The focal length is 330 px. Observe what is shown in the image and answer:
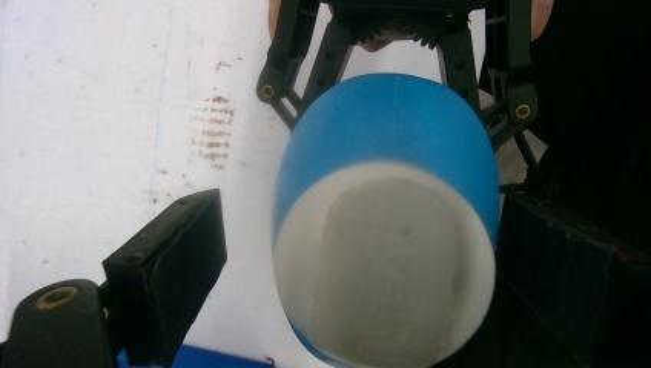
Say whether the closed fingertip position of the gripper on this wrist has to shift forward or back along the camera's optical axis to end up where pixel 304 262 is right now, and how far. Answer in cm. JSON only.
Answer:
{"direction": "back", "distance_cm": 5.5}

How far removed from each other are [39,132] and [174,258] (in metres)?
0.380

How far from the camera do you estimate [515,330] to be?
16.12 inches

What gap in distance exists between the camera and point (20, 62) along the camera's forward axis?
1.131ft

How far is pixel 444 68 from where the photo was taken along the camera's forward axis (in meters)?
0.106

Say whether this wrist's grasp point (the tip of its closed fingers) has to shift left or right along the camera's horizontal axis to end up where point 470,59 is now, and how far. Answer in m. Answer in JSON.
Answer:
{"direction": "right", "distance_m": 0.034}

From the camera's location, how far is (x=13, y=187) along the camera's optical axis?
0.360m

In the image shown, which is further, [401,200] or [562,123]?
[562,123]

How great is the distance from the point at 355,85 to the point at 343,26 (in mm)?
36

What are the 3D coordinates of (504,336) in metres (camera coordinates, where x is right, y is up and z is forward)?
(0.223, -0.190, 0.413)

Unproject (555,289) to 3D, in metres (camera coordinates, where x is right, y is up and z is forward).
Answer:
(0.063, -0.029, 0.090)

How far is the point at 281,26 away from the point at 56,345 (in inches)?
3.97

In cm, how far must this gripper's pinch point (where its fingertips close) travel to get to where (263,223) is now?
23.8

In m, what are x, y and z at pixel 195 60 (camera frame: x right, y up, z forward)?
(-0.129, 0.123, 0.328)

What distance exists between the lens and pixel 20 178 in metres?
0.358

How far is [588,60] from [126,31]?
503mm

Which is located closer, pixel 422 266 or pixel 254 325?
pixel 422 266

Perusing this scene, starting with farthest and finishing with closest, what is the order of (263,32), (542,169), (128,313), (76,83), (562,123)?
(542,169), (562,123), (76,83), (263,32), (128,313)

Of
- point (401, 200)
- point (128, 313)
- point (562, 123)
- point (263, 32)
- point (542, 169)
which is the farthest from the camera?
point (542, 169)

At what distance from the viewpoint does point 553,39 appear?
393 mm

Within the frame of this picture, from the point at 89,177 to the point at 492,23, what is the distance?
39.3 centimetres

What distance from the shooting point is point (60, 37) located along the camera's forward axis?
33.8 cm

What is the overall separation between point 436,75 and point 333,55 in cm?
22.7

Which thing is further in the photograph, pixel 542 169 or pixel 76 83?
pixel 542 169

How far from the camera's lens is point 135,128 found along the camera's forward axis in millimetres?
340

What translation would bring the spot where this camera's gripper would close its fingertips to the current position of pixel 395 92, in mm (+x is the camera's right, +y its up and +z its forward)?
(7, 30, -34)

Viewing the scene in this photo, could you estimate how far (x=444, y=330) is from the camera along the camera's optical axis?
2.29 inches
